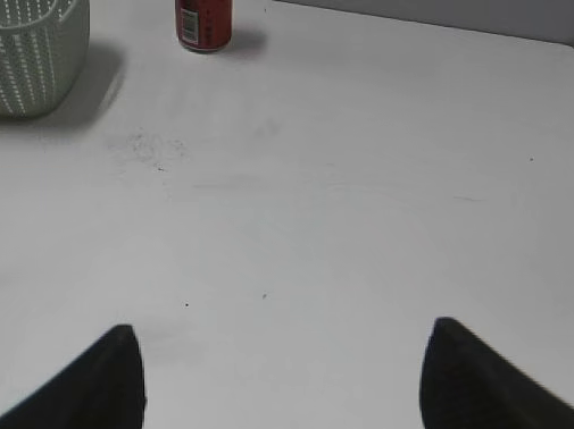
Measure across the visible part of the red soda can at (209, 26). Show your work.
Actual span ≈ 5.2 cm
Edges: (176, 26), (231, 26)
Apparent span = 231 - 176 = 55 px
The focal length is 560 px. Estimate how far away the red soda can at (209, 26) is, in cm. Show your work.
Depth = focal length × actual span / apparent span = 560 × 5.2 / 55 = 52.9 cm
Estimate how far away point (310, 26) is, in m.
0.597
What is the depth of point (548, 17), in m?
0.600
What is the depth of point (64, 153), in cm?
44.7
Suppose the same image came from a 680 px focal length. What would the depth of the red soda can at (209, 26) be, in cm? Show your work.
Depth = focal length × actual span / apparent span = 680 × 5.2 / 55 = 64.3 cm
